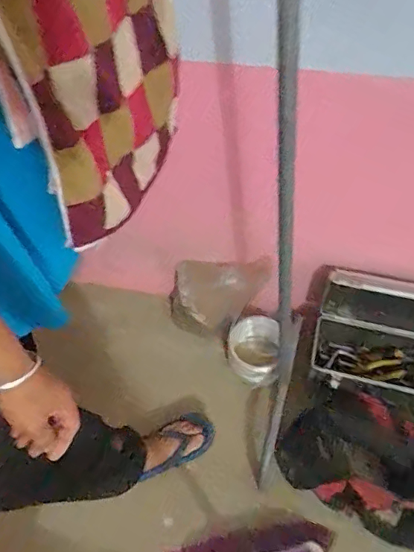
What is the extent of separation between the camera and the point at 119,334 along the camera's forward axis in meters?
1.36

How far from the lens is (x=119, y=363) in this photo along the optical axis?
52.82 inches

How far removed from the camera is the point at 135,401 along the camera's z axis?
4.306ft

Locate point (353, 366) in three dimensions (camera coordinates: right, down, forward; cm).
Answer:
(39.0, 23.8, 126.2)

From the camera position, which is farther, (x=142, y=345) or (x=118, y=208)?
(x=142, y=345)

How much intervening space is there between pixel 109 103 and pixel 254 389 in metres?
0.89

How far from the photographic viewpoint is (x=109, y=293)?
139.1 cm

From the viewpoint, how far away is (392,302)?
1206 mm

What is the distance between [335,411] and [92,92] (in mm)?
936

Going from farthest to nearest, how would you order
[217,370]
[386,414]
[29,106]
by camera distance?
[217,370], [386,414], [29,106]

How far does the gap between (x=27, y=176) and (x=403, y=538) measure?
3.483 ft

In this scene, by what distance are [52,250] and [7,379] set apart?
0.23 meters

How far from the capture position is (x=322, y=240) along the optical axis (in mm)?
1214

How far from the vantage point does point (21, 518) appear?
3.722 ft

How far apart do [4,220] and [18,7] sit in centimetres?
26.2

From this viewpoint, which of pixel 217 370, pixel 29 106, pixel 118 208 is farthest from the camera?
pixel 217 370

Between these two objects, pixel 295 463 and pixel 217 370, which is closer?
pixel 295 463

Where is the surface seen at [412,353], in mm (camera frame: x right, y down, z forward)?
(529, 195, 1212)

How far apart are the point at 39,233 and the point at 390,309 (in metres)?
0.92

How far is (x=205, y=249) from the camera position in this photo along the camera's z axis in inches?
50.85

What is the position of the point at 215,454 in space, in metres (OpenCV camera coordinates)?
(0.023, 0.451, 1.228)

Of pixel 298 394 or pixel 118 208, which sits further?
pixel 298 394

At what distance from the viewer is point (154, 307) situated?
136.9cm
